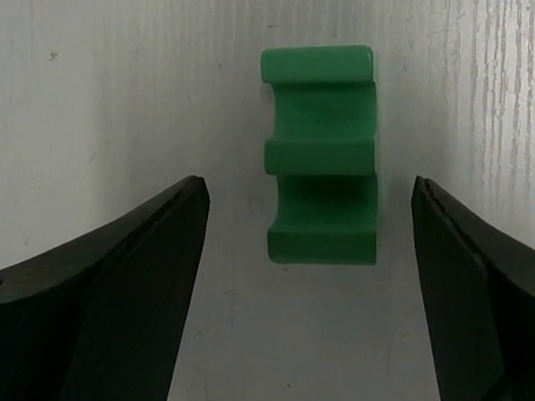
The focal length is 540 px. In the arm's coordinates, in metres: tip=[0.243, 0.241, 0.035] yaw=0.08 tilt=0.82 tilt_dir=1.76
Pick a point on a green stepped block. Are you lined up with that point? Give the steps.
Green stepped block: pixel (320, 151)
Where the gripper would land, going straight down: (310, 189)
Gap right in the image ≈ 0.004 m
Gap up in the image ≈ 0.012 m
Image right, in the arm's axes = (cos(yaw), sin(yaw)) = (cos(0.08), sin(0.08)) = (0.997, 0.080)
Image up, in the arm's axes = (-sin(yaw), cos(yaw)) = (-0.080, 0.997)
Move = gap right × image right + gap up × image up = 0.004 × (0.997, 0.080) + 0.012 × (-0.080, 0.997) = (0.003, 0.012) m
Target = tip + move = (0.243, 0.241) + (0.003, 0.012) = (0.246, 0.253) m
Length of the move = √(0.003² + 0.012²) = 0.012 m
Lined up (within 0.02 m)? 0.012 < 0.02, so yes
